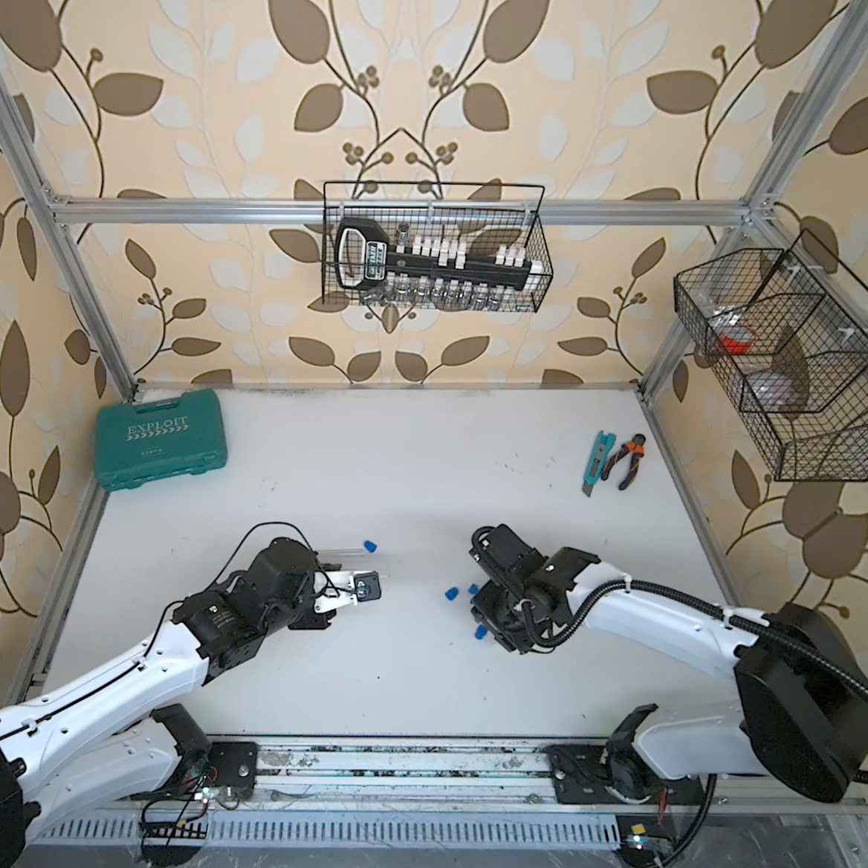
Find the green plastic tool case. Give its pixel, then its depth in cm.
(144, 441), 107.4 cm
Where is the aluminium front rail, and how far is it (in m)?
(306, 773), 0.766 m
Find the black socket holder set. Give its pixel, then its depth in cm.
(364, 258), 86.3 cm
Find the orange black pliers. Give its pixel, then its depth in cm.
(635, 449), 110.5 cm
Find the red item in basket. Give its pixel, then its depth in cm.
(736, 339), 82.3 cm
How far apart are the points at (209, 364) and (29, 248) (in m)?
0.41
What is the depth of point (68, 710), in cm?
46.2
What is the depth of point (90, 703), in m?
0.47
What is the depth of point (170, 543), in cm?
99.3
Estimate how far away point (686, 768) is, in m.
0.59
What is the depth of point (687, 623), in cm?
50.0
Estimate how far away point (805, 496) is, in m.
0.89
